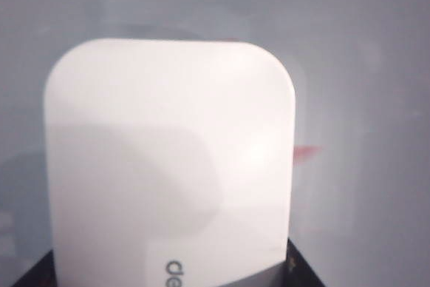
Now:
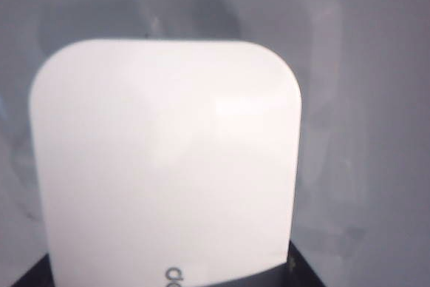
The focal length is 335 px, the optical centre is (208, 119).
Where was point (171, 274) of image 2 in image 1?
moved
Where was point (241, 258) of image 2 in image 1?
moved
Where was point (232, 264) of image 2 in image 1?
moved
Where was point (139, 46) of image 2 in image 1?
moved
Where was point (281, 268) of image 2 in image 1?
on the gripper
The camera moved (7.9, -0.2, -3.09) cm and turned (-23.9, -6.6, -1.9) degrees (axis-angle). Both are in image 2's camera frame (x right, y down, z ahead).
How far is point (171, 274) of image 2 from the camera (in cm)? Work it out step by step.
In image 1: it moved, so can't triangulate
Depth by eye ≈ 9.1 cm
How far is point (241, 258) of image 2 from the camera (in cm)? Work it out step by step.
In image 1: it moved, so can't triangulate
Depth by eye ≈ 9.2 cm
